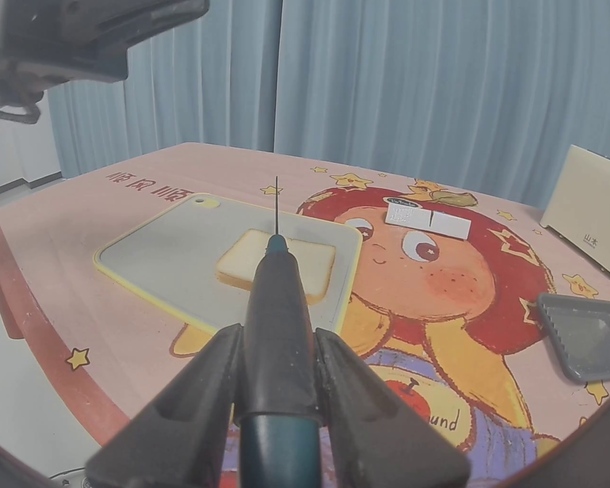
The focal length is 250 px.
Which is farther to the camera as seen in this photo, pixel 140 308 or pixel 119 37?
pixel 140 308

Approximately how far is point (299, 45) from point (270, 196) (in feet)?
2.776

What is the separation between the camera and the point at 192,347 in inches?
6.34

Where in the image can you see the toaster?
(604,220)

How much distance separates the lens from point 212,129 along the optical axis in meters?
1.151

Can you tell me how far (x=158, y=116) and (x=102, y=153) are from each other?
88.8cm

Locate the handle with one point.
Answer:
(280, 334)

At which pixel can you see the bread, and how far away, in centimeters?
(313,262), 23.5 centimeters

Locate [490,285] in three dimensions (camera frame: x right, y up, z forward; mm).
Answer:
(203, -52, 240)

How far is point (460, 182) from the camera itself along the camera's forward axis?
2.998ft

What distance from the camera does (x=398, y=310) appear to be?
212mm

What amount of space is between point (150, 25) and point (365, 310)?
0.811 ft

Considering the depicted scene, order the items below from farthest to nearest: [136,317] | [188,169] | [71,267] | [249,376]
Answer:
[188,169]
[71,267]
[136,317]
[249,376]

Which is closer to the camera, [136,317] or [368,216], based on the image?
[136,317]

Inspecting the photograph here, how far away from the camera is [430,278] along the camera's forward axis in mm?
249

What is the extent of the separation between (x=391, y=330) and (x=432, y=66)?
0.979 meters

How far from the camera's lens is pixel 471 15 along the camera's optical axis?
580 mm

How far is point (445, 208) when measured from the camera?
40.1 cm

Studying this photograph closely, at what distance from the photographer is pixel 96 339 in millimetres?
144

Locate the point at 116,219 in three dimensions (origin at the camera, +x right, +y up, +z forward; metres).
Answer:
(-0.253, 0.026, 0.278)
